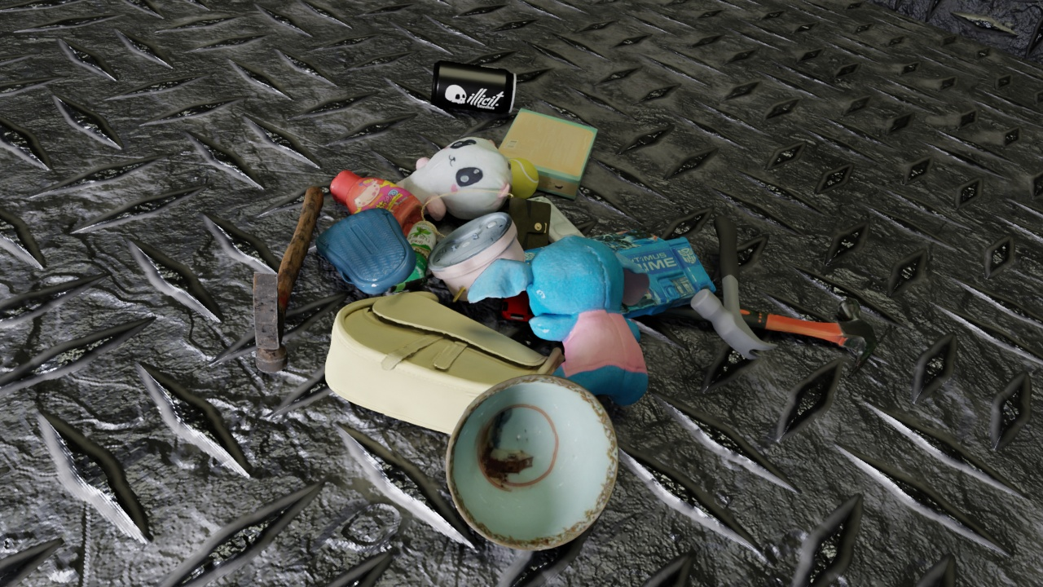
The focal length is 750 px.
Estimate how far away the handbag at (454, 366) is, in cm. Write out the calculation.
Edges: (356, 301), (552, 374)
Actual size across the view ~ 22.8 cm
Apparent size = sqrt((552 - 356)**2 + (374 - 301)**2) = 209 px
Depth = focal length * actual size / apparent size = 750 * 22.8 / 209 = 81.8 cm
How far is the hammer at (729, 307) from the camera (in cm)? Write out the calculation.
Edges: (716, 217), (761, 351)
Actual size across the view ~ 18.5 cm
Apparent size = sqrt((761 - 716)**2 + (351 - 217)**2) = 141 px
Depth = focal length * actual size / apparent size = 750 * 18.5 / 141 = 98.4 cm
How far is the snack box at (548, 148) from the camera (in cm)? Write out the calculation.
Edges: (503, 138), (585, 166)
Actual size across the view ~ 14.5 cm
Apparent size = sqrt((585 - 503)**2 + (166 - 138)**2) = 87 px
Depth = focal length * actual size / apparent size = 750 * 14.5 / 87 = 125.0 cm
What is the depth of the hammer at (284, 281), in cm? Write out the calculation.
Edges: (309, 188), (266, 372)
Actual size across the view ~ 22.9 cm
Apparent size = sqrt((309 - 266)**2 + (372 - 188)**2) = 189 px
Depth = focal length * actual size / apparent size = 750 * 22.9 / 189 = 90.9 cm
